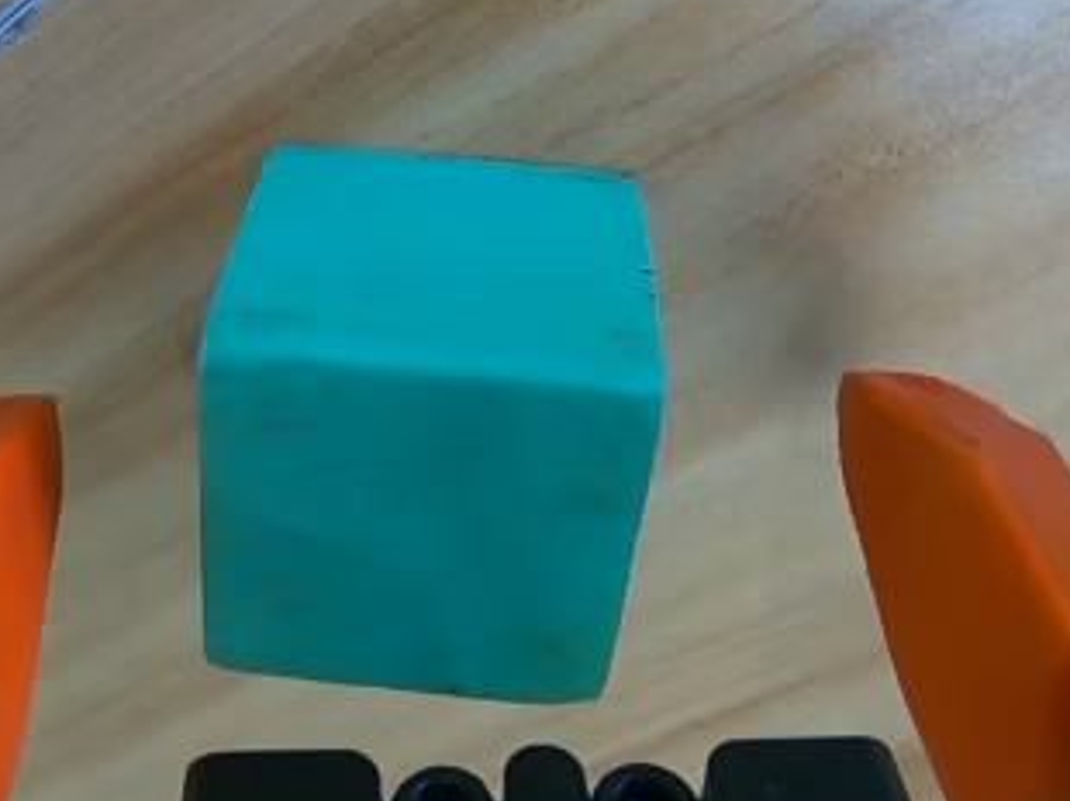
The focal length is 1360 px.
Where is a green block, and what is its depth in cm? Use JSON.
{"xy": [433, 419], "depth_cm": 11.8}
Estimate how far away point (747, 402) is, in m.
0.162
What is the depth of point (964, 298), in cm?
15.1
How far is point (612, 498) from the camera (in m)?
0.120
